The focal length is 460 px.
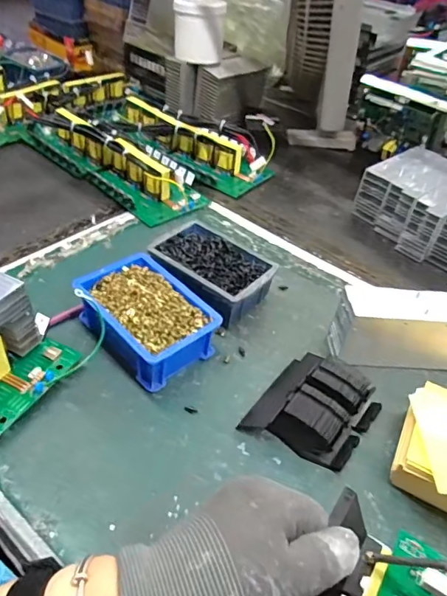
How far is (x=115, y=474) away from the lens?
409 millimetres

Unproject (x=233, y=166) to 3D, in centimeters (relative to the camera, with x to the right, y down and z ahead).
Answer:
(1.8, -23.2, 81.5)

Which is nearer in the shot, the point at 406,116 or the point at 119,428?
the point at 119,428

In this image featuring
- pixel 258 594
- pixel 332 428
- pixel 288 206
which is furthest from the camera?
pixel 288 206

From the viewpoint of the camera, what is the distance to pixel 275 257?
67.5cm

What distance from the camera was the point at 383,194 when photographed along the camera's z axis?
725 millimetres

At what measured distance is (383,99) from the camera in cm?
87.1

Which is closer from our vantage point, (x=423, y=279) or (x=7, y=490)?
(x=7, y=490)

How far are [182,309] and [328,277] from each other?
24.3cm

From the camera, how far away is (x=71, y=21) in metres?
1.081

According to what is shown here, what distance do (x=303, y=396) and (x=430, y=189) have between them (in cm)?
42.7

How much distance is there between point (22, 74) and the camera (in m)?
1.032

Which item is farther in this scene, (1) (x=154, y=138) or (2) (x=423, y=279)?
(1) (x=154, y=138)

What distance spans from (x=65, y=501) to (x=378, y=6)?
1406mm

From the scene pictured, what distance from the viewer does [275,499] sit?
10.49 inches

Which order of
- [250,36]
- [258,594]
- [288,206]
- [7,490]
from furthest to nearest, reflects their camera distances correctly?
[250,36], [288,206], [7,490], [258,594]

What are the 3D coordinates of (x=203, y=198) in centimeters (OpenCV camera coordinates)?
(-3.3, -16.4, 76.3)

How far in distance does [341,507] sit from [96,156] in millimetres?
706

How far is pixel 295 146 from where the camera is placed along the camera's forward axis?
3.145 ft

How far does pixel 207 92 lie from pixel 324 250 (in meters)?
0.446

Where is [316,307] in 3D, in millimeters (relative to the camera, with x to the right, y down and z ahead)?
(120, 13, 597)

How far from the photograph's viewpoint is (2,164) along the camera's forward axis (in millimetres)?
781

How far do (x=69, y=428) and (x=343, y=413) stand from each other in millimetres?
262
